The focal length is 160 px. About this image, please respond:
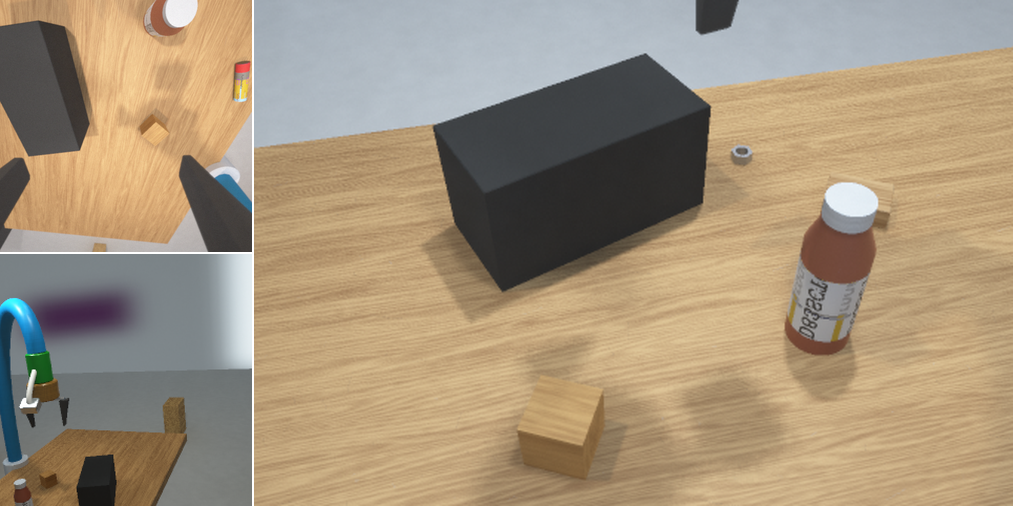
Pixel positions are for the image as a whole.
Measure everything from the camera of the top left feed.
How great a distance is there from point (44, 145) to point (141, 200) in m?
0.33

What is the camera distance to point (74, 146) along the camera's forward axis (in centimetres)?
25.3

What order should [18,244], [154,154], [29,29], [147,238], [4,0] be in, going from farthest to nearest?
[18,244]
[147,238]
[154,154]
[4,0]
[29,29]

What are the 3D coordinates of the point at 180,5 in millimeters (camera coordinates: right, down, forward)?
(51, -113, 151)

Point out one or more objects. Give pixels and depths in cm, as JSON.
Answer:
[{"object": "battery", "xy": [242, 81], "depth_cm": 28.8}, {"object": "cube", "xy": [154, 130], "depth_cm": 30.9}, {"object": "box", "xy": [39, 87], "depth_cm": 20.8}, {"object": "bottle", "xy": [169, 14], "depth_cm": 15.4}]

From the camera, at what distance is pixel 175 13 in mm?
154

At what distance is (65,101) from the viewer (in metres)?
0.22

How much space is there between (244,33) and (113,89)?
238 millimetres

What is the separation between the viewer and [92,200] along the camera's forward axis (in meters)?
0.46

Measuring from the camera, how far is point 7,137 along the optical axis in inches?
13.85

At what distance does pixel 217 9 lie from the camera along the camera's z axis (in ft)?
0.83

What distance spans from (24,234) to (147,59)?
7.147ft

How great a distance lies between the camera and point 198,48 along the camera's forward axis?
278 millimetres

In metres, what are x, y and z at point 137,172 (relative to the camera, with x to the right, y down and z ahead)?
(0.028, 0.118, 0.411)

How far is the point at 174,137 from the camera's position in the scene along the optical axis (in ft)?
1.19

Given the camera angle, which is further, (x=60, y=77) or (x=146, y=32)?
(x=146, y=32)

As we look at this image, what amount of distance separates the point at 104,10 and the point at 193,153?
341 mm

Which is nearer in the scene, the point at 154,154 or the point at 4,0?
the point at 4,0
